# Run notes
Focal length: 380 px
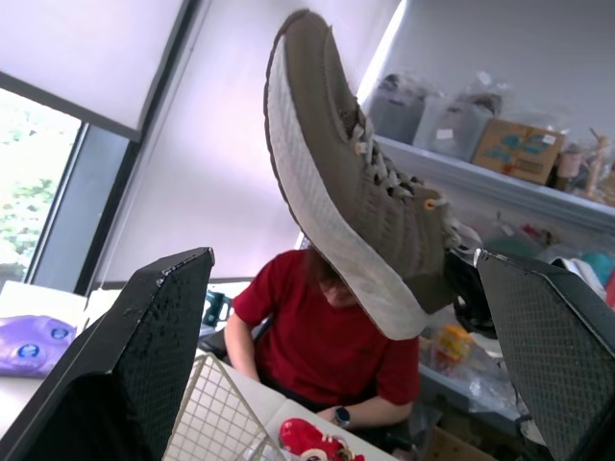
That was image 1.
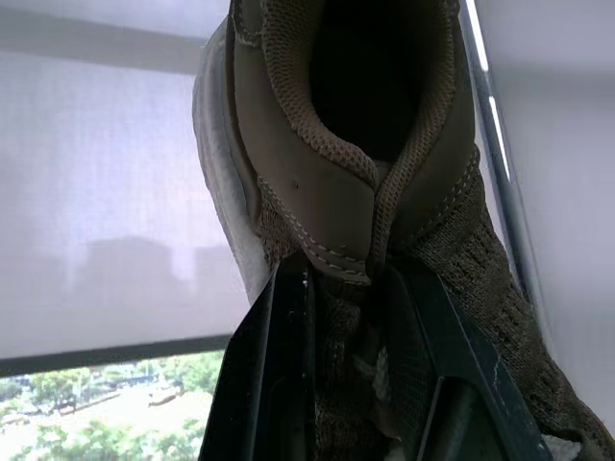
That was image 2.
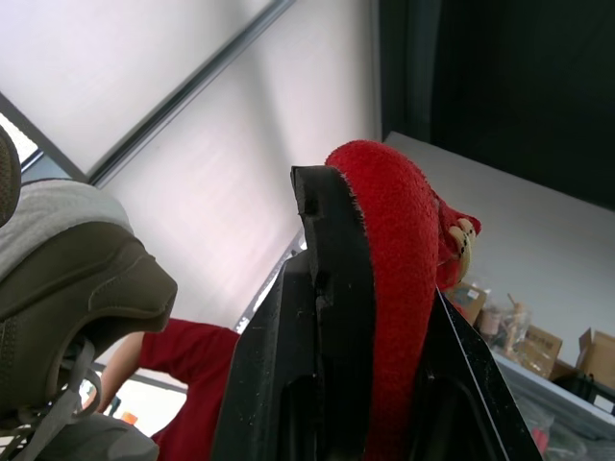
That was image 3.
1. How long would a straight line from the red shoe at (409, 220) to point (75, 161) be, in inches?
43.9 inches
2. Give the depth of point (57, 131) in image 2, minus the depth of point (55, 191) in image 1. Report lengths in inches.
-14.2 inches
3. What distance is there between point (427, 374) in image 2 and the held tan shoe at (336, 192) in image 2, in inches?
1.4 inches
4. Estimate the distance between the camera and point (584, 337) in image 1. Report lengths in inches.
2.5 inches
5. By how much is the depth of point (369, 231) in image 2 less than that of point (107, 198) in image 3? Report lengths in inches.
5.9 inches
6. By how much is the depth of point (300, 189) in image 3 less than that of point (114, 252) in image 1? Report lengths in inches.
38.8 inches
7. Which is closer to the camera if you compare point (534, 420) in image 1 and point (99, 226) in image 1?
point (534, 420) in image 1
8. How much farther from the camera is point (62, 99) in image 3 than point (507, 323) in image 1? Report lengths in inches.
31.6 inches
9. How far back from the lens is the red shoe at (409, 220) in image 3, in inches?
2.5 inches
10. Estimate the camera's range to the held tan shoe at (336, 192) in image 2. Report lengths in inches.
2.8 inches
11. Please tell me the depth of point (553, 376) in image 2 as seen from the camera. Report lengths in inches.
3.8 inches
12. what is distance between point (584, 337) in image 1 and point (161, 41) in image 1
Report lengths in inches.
45.1 inches
